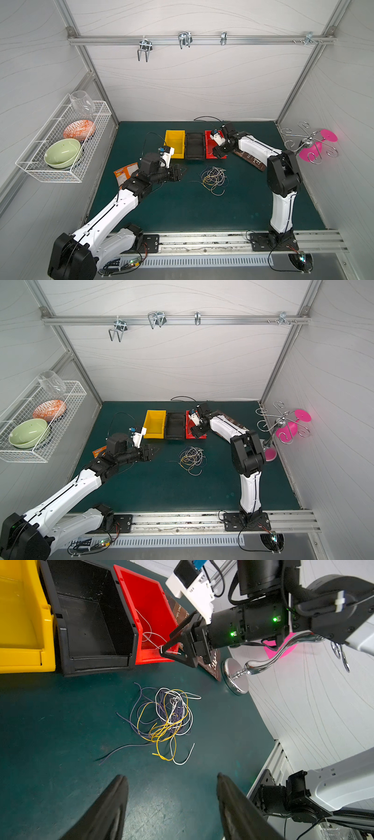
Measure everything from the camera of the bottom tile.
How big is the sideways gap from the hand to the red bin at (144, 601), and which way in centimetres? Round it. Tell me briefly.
Probably 7 cm to the left.
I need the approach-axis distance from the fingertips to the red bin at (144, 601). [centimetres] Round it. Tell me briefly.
The red bin at (144, 601) is 40 cm ahead.
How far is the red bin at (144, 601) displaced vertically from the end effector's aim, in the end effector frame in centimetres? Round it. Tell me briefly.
Offset is 11 cm up.
